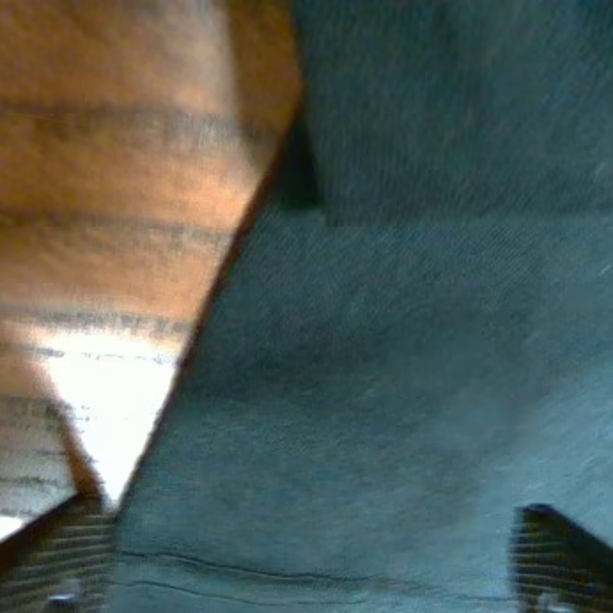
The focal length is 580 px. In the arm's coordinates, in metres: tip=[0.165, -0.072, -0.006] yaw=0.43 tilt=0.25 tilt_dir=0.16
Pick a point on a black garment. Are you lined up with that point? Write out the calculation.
Black garment: at (601, 360)
Where the gripper would land: (297, 486)
Offset right in the picture ≈ 0.054 m
Offset up in the picture ≈ 0.022 m
Picture right, in the arm's axes = (cos(yaw), sin(yaw)) = (cos(0.43), sin(0.43)) = (0.909, 0.417)
Picture up, in the arm's axes = (-sin(yaw), cos(yaw)) = (-0.417, 0.909)
Move = offset right × picture right + offset up × picture up = 0.054 × (0.909, 0.417) + 0.022 × (-0.417, 0.909) = (0.040, 0.043) m
New position = tip + move = (0.165, -0.072) + (0.040, 0.043) = (0.205, -0.029) m
Distance to move = √(0.040² + 0.043²) = 0.059 m
Lined up (within 0.02 m)? 0.059 ≥ 0.02, so no
